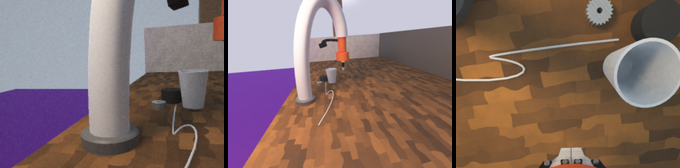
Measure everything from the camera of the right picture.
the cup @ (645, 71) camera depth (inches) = 7.3
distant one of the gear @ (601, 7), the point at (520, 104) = point at (520, 104)
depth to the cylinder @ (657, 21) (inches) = 6.9
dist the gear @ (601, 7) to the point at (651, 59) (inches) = 3.6
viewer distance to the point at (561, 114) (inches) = 9.3
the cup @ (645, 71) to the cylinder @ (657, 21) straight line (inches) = 2.5
